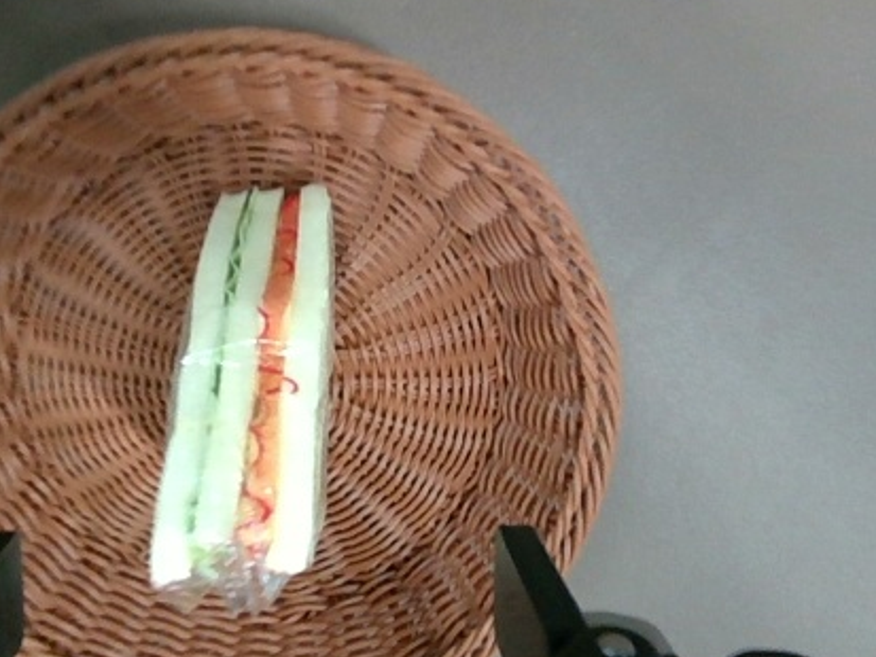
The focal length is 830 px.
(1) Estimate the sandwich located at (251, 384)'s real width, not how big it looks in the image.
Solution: 5.2 centimeters.
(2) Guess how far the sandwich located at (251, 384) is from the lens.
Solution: 27.4 centimeters.
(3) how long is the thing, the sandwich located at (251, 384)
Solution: 15.3 centimeters.
